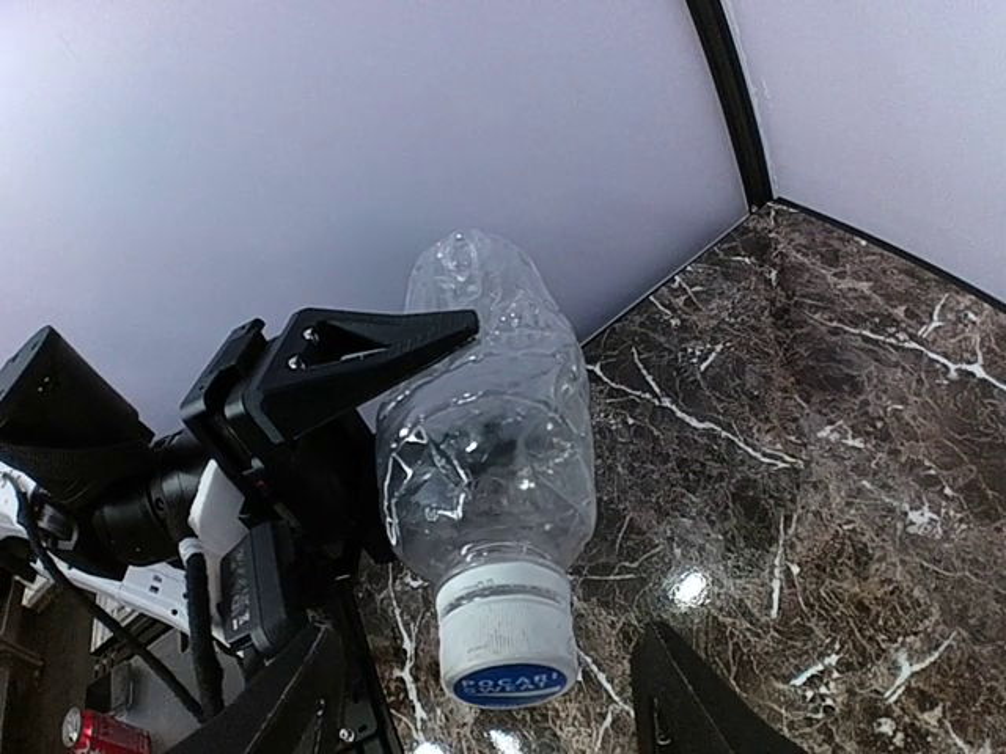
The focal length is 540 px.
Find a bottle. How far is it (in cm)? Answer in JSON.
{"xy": [483, 435], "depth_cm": 14.5}
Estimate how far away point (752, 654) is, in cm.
32.5
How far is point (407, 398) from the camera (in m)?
0.171
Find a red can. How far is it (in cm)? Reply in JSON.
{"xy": [88, 731], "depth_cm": 42.4}
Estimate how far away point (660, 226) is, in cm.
64.3
